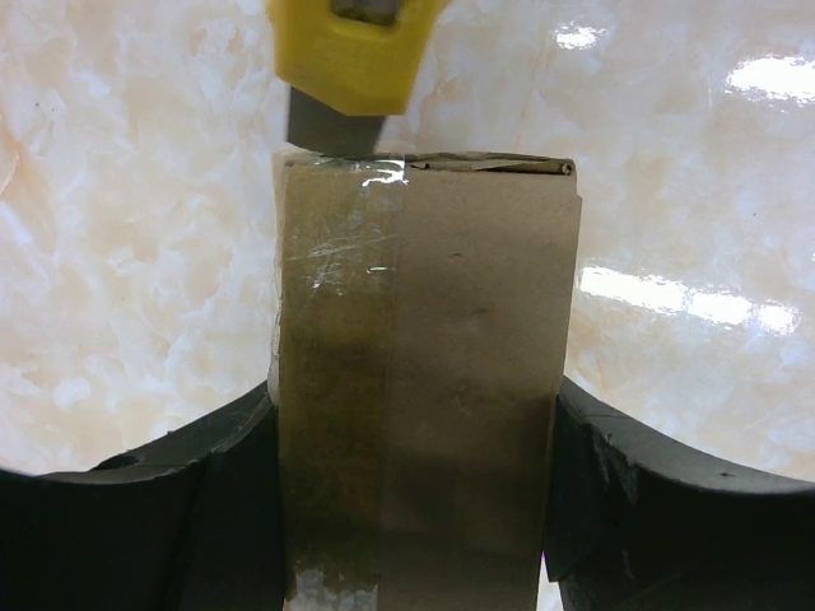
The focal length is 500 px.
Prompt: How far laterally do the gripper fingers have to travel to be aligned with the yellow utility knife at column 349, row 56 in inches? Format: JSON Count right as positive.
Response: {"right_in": -0.4}

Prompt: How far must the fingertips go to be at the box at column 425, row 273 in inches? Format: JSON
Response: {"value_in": 2.2}

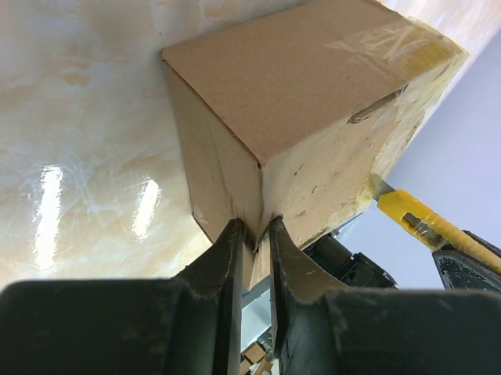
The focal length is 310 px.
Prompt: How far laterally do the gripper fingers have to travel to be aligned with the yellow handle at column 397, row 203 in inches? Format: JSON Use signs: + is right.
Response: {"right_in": 3.4}

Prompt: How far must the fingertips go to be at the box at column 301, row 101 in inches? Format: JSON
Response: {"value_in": 2.8}

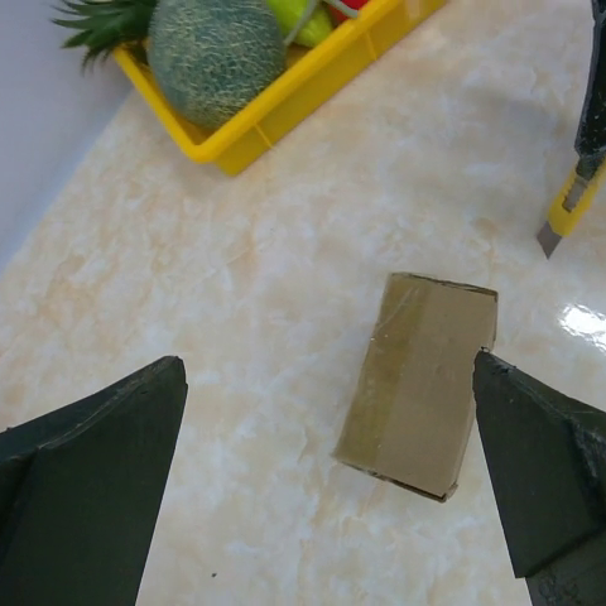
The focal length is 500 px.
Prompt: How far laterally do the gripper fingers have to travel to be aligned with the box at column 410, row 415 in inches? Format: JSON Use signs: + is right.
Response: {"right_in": 1.8}

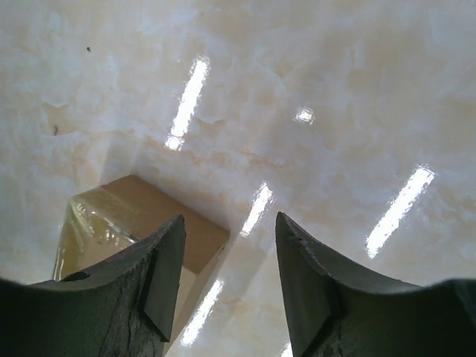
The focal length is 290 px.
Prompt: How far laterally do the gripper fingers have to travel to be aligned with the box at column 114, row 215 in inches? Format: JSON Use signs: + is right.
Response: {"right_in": -3.1}

